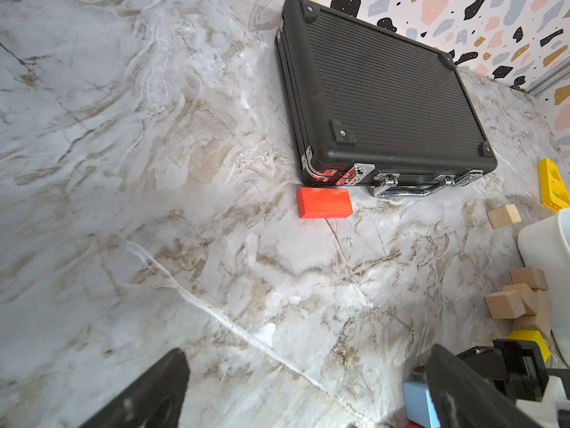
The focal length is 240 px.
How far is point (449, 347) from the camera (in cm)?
28.7
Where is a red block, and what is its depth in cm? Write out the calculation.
Location: (321, 202)
Endpoints: (324, 188), (325, 217)
Size in pixels = √((325 - 324)² + (217 - 188)²) = 29 px
Physical size ≈ 3.1 cm
Depth = focal length · physical size / size in pixels = 240 · 3.1 / 29 = 25.7 cm
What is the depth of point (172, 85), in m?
0.252
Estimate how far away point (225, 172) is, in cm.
24.4
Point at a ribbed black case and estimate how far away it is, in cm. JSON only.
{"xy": [378, 103], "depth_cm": 27.9}
